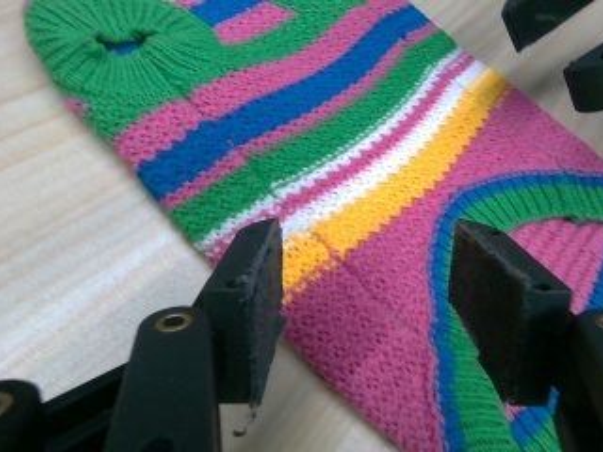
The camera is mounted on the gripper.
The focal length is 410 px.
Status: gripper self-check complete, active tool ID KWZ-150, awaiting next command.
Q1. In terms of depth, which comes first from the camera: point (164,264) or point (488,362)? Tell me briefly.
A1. Point (488,362), by the look of it.

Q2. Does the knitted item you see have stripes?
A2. Yes, it has stripes in several colours.

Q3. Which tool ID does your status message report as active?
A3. The active tool ID is KWZ-150.

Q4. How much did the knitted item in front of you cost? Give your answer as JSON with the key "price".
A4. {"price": "can't tell from the photo"}

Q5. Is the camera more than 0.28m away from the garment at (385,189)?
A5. No.

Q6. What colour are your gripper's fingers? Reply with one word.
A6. Black

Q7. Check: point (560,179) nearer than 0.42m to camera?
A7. Yes.

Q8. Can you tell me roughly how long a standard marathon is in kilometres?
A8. A standard marathon is about 42.2 kilometres long.

